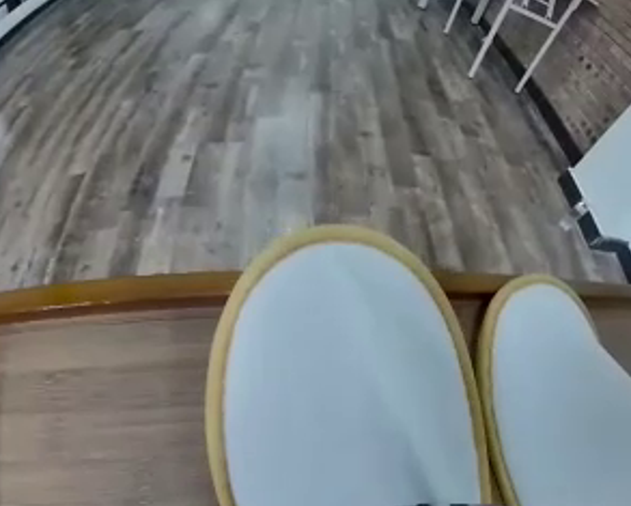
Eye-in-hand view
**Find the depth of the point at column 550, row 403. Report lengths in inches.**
4.4 inches

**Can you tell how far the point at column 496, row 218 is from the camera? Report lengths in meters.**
1.155 meters

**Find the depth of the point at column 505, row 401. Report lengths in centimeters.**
12.5 centimeters

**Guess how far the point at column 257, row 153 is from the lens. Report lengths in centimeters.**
124.5 centimeters

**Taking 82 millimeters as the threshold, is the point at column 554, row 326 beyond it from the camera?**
Yes

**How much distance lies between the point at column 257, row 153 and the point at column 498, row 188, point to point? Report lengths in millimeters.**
947 millimeters

